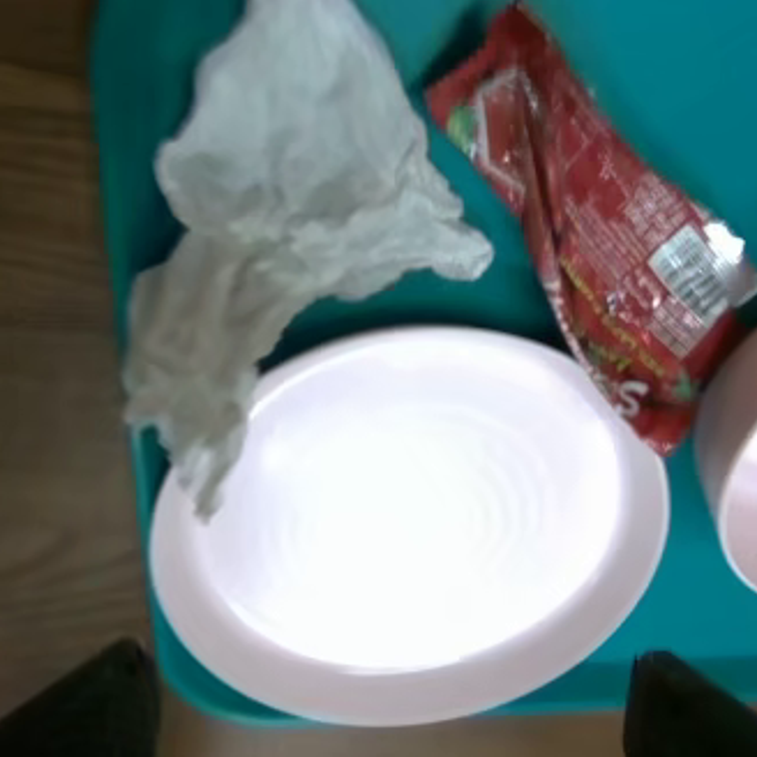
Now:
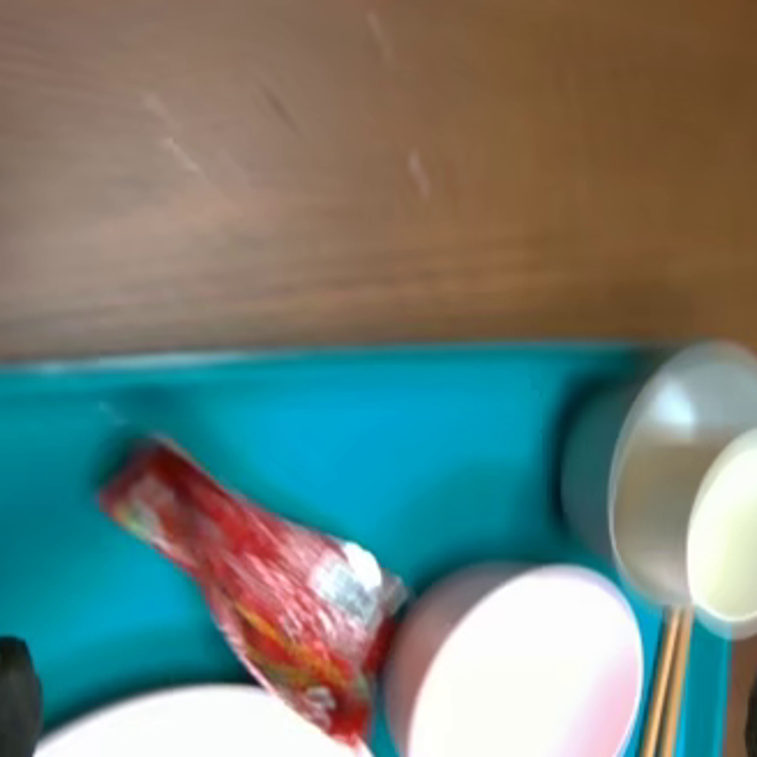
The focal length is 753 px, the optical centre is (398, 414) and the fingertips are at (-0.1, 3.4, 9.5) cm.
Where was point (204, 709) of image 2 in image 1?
[489, 363]
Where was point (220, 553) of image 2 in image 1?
[561, 198]
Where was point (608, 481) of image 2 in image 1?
out of view
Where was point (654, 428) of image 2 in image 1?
out of view
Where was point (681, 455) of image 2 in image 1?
out of view
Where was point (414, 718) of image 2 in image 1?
[743, 451]
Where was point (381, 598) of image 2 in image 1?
[736, 298]
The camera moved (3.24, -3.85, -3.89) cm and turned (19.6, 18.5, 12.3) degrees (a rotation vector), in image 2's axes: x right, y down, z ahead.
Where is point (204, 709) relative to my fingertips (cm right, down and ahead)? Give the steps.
Same point in image 1: (489, 363)
Lens distortion: small
Corrected for the turn = (489, 363) rotated by (-19.6, -18.5, -12.3) degrees = (257, 635)
Parallax in y = 635 - 709 = -74 px
Pixels from centre = 635 - 414 = 221 px
Depth = (focal length * move down - pixels from centre * move ahead) / parallax = (753 * (-3.85) - 221 * (-3.89)) / (-74) = (-2899.05 - (-859.69)) / (-74) = -2039.36 / (-74) = 27.6 cm
Right of the camera = (x - centre x) * depth / focal length = (204 - 398) * 27.6 / 753 = -7.1 cm
Down from the camera = (y - centre y) * depth / focal length = (709 - 414) * 27.6 / 753 = 10.8 cm
Offset = (right, down, depth) - fingertips = (-7.1, 10.8, 27.6) - (-0.1, 3.4, 9.5) = (-7.0, 7.4, 18.1) cm
Between the fingers? no
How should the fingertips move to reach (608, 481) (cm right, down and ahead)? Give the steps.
Same point in image 1: out of view, so can't triangulate
Depth by eye: about 32.0 cm
Right of the camera = (x - centre x) * depth / focal length = (608 - 398) * 32.0 / 753 = 8.9 cm
Down from the camera = (y - centre y) * depth / focal length = (481 - 414) * 32.0 / 753 = 2.8 cm
Offset = (right, down, depth) - fingertips = (8.9, 2.8, 32.0) - (-0.1, 3.4, 9.5) = (9.0, -0.6, 22.5) cm
Between the fingers? no
